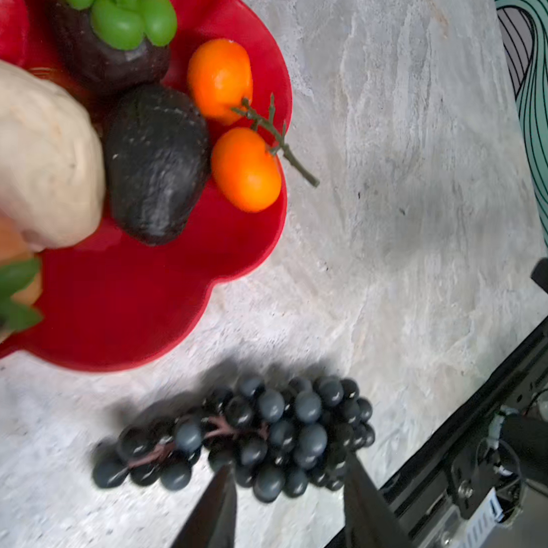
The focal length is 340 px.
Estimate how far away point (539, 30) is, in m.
0.497
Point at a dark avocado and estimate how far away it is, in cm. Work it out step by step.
Location: (155, 164)
Edge pixels: (105, 169), (210, 158)
Apparent size = √((210 - 105)² + (169 - 158)²) = 106 px
Actual size ≈ 5.2 cm
Distance = focal length · actual size / apparent size = 340 · 5.2 / 106 = 16.7 cm
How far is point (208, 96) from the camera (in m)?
0.190
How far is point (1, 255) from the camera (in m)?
0.113
